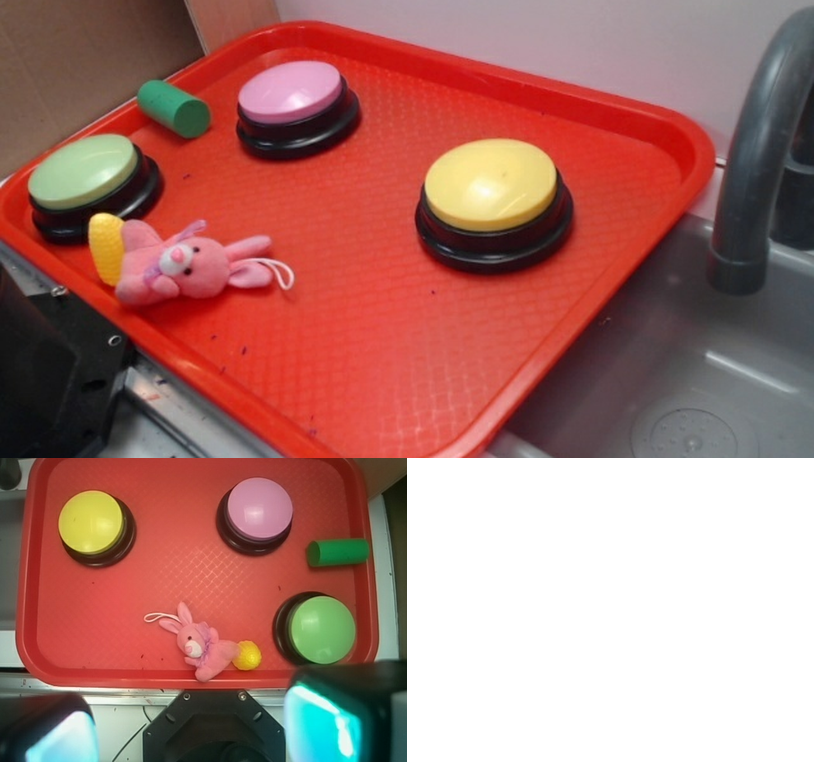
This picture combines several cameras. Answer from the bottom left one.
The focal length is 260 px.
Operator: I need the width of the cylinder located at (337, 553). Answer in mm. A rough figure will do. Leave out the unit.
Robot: 29
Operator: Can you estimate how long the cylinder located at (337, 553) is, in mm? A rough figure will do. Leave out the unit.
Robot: 70
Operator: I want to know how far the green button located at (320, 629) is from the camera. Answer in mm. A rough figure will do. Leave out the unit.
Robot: 261
